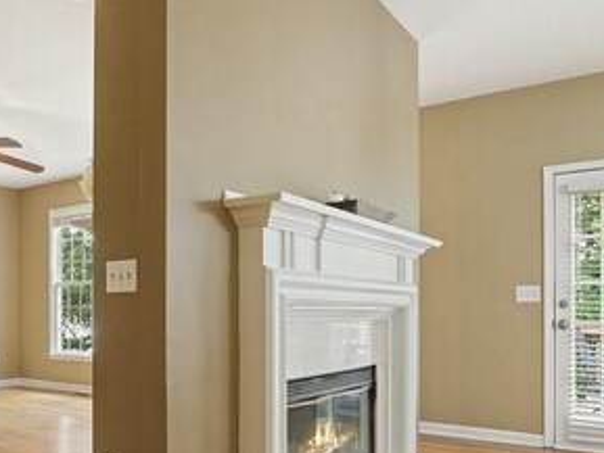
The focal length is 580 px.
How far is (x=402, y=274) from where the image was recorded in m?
3.24

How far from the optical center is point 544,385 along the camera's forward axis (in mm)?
4355

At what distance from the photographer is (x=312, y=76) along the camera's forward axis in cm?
287

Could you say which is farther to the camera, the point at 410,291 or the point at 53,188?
the point at 53,188

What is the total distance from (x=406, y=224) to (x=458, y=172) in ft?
4.70

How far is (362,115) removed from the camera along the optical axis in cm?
334

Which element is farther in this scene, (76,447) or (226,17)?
(76,447)

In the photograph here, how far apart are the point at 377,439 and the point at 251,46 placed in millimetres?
2081

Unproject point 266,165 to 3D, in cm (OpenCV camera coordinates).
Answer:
(-16, -24, 246)

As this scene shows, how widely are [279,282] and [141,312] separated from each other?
0.51 m

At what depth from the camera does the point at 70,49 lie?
4.02 meters

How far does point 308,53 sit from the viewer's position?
9.37ft

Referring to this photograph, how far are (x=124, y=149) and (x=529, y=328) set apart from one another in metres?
3.46

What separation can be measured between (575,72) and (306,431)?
3459mm

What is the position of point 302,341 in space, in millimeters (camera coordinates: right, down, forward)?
(-5, 503, 2473)

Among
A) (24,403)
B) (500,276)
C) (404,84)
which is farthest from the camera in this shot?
(24,403)

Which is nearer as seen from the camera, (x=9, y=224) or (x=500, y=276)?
(x=500, y=276)

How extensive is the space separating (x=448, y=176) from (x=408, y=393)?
234 centimetres

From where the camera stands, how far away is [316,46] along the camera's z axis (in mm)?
2927

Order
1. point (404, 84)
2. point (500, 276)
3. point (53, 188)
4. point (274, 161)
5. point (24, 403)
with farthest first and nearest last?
point (53, 188) > point (24, 403) > point (500, 276) > point (404, 84) > point (274, 161)

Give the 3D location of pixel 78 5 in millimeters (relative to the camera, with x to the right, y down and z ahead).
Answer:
(-1309, -1258, 3512)

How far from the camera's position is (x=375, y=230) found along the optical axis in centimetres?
273

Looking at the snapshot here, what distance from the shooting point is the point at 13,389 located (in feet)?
23.6
